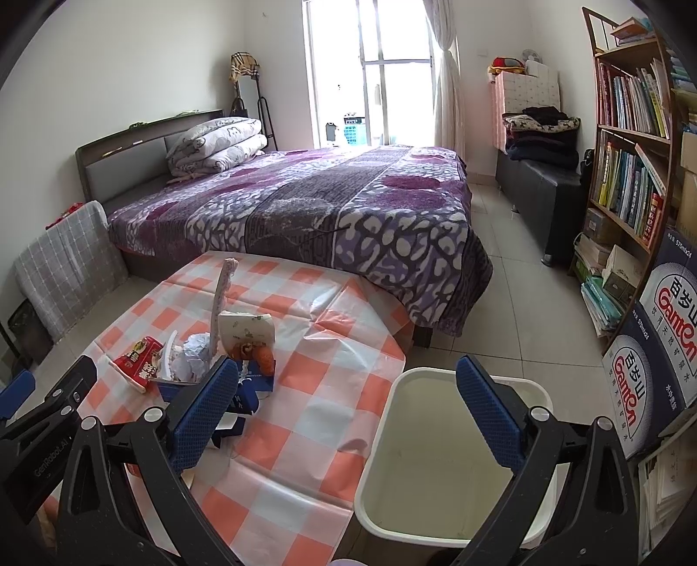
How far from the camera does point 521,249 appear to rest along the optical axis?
110.7 cm

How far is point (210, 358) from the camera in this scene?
343 mm

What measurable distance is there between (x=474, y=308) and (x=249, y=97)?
2.83 meters

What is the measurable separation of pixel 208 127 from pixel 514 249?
2038 millimetres

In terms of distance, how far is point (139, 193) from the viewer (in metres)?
1.42

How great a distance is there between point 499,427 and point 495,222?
1.60m

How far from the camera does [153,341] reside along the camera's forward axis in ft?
1.12

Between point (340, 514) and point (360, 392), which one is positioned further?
point (360, 392)

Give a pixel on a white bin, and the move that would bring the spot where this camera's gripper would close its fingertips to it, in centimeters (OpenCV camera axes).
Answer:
(435, 456), offset (14.4, 25.1, 23.4)

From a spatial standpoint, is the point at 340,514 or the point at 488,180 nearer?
the point at 340,514

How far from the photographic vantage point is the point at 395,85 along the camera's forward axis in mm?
1988

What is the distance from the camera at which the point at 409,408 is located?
0.35m

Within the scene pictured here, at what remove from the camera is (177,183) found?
1588 mm

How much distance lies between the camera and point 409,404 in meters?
0.35

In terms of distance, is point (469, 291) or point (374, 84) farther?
point (374, 84)

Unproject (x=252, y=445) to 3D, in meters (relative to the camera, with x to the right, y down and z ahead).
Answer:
(-0.112, 0.187, 0.257)

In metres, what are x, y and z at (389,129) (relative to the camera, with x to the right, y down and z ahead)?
(0.393, -1.490, 2.257)

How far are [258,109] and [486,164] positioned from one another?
94.02 inches
